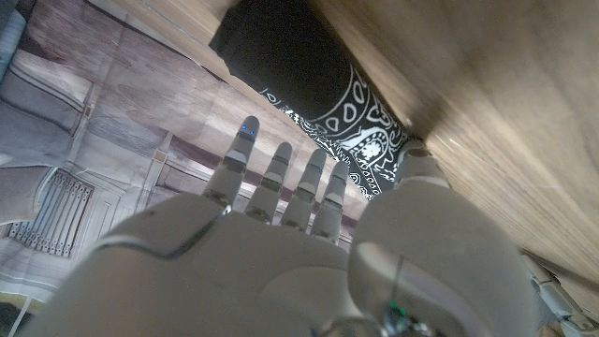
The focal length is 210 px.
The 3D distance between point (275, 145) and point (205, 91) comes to 20.9 centimetres.
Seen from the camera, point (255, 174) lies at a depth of 57.0 centimetres.
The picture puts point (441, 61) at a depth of 6.7 centimetres.
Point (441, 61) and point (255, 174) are 53.5 centimetres apart.
